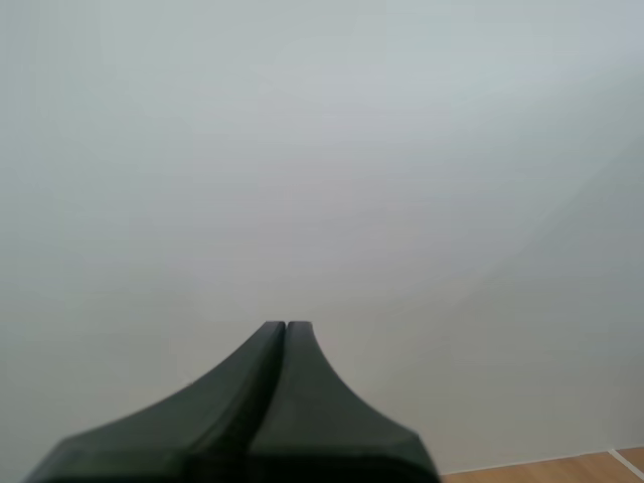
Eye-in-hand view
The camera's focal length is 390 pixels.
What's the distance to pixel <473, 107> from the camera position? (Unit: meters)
The camera is 0.550 m from pixel <473, 107>.

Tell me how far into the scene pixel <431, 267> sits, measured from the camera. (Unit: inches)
I'd estimate 22.3 in.

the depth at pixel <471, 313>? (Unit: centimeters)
It's roughly 57.8 cm from the lens.

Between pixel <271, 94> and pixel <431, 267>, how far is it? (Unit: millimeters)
About 328 mm, straight-line.

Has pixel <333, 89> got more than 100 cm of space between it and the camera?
nope

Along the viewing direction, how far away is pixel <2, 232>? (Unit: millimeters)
It's 515 mm away.

